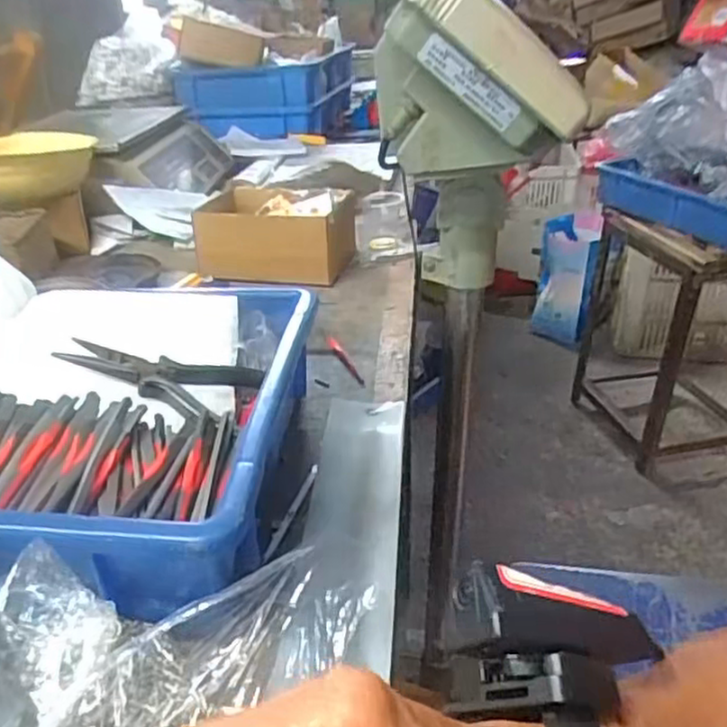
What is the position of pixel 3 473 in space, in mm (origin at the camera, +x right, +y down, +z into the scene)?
(-187, 57, 347)

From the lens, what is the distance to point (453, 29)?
476 millimetres

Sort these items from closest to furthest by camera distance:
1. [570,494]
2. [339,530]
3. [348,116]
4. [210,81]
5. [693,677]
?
1. [693,677]
2. [339,530]
3. [210,81]
4. [570,494]
5. [348,116]

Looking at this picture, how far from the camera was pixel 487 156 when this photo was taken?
0.543 meters

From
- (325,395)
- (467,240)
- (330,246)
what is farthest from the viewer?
(330,246)

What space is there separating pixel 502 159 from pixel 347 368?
0.630ft

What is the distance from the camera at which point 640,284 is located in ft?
6.001

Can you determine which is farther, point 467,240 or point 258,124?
point 258,124

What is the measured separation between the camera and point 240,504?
11.68 inches

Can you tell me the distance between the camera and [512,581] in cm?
24.6

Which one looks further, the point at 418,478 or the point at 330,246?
the point at 418,478

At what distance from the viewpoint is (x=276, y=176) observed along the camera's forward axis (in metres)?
1.151

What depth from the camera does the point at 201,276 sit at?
2.422 ft

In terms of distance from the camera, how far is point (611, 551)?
129.3 cm

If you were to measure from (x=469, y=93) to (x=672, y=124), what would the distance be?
1137mm

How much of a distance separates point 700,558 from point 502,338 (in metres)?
0.877

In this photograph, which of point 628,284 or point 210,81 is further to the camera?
point 628,284

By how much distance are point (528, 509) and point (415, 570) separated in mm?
268

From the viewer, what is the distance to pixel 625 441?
157.7 cm

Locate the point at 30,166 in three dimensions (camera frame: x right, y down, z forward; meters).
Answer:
(-0.363, -0.214, 0.758)

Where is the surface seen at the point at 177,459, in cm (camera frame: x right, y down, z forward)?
(-9.7, 5.0, 35.8)

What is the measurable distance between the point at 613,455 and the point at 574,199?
977mm

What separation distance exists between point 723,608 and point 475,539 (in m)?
0.413
